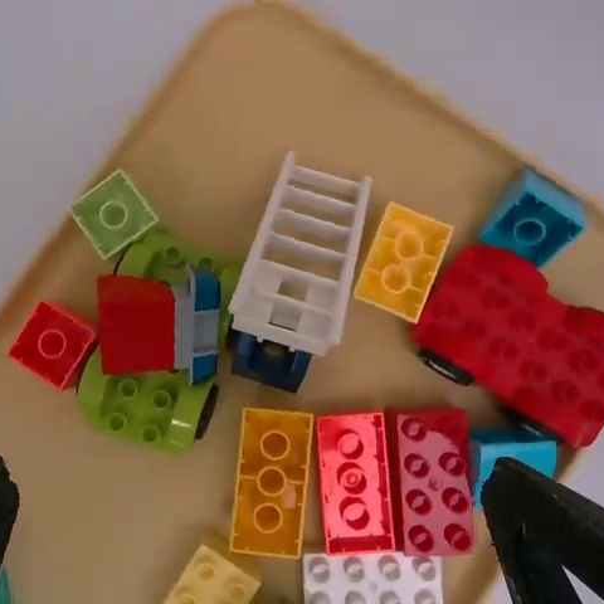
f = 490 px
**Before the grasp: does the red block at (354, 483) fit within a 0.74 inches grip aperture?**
no

